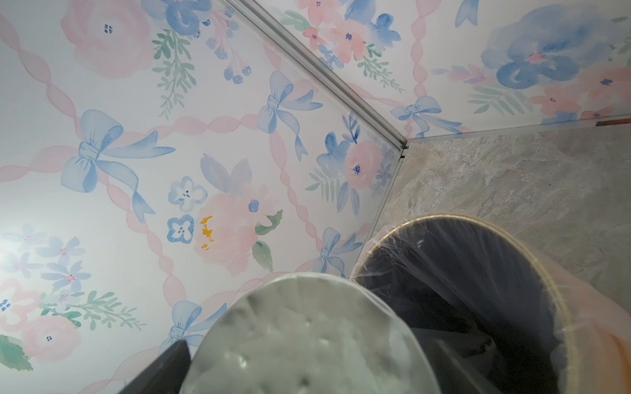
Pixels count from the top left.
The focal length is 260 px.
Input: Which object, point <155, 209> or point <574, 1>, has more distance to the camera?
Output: Point <155, 209>, it's more distant.
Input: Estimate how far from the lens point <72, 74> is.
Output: About 45.7cm.
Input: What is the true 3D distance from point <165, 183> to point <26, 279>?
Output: About 27.3cm.
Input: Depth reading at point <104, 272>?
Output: That's 49.6cm.
